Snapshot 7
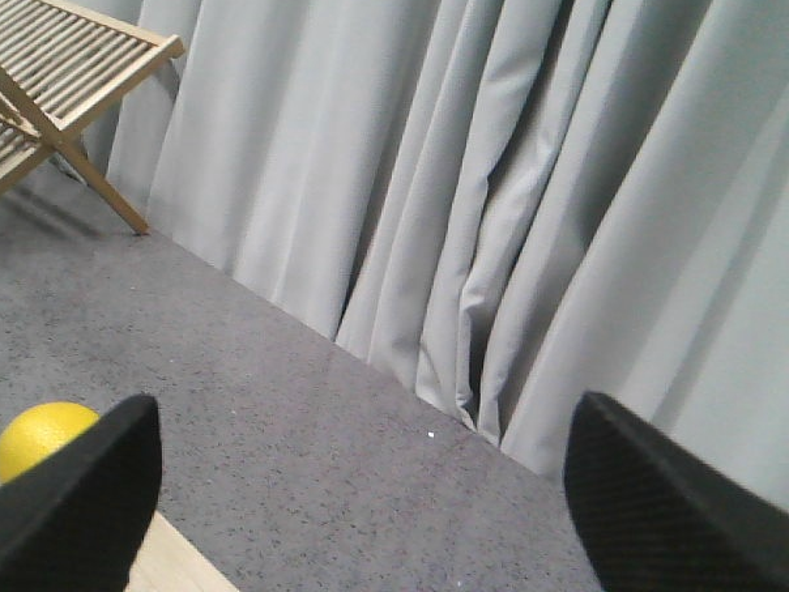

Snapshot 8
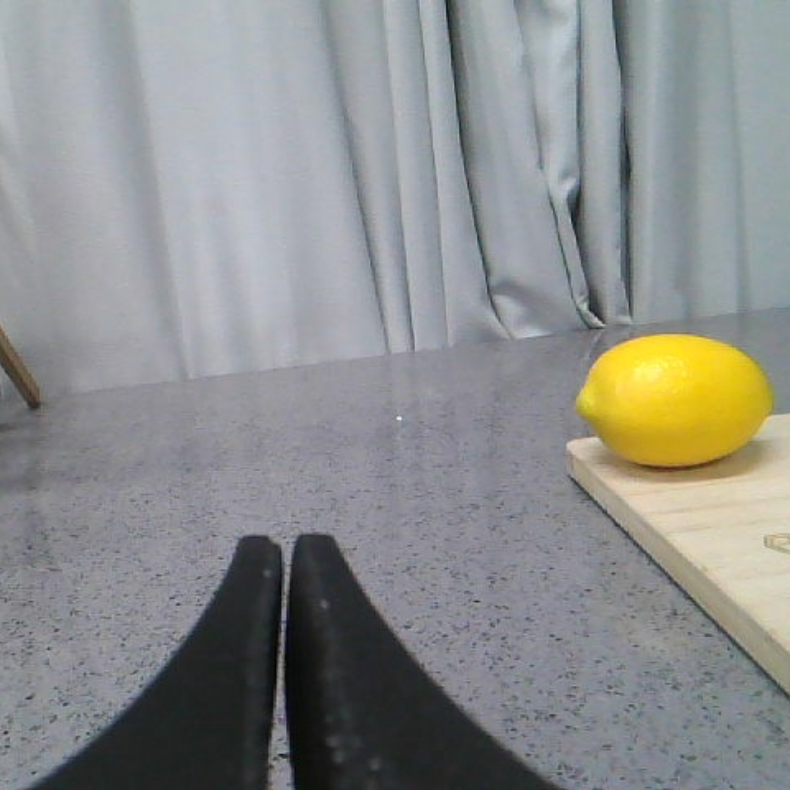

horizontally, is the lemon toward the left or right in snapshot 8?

Right.

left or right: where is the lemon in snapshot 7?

Left.

